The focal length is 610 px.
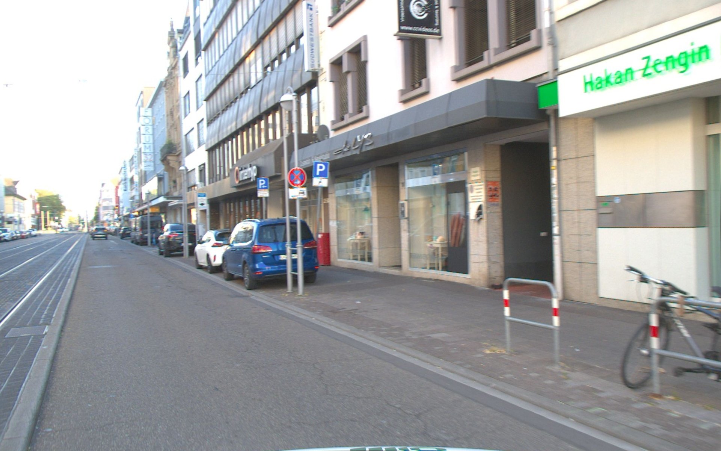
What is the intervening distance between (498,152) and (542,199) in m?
1.58

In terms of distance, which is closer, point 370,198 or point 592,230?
point 592,230

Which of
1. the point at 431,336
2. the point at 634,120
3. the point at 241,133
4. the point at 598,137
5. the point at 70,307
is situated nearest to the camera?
the point at 431,336

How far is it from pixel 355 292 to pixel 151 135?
230ft

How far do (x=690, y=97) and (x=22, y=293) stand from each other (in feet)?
48.0

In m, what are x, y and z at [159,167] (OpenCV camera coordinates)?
(-24.82, -6.28, 72.71)

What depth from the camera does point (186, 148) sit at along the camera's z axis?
2105 inches

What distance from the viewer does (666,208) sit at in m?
8.97

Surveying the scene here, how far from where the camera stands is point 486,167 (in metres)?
13.0

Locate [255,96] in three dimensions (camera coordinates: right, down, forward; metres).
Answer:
(-5.62, -6.02, 30.62)

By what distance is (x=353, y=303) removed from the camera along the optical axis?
1169cm

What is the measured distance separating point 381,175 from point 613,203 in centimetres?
890

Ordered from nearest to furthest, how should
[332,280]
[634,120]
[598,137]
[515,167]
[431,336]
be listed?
[431,336] < [634,120] < [598,137] < [515,167] < [332,280]

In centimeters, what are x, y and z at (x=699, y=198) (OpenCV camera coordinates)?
(474, -32, 864)

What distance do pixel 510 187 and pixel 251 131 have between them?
20874mm

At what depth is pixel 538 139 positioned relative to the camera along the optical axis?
13.6 meters

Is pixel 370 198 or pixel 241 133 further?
pixel 241 133

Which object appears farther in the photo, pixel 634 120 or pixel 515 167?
pixel 515 167

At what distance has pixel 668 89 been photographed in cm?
824

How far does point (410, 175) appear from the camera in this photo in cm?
1622

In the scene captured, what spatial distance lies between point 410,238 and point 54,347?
9.95 meters

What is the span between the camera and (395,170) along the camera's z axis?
59.5 ft

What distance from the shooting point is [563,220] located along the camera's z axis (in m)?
10.9
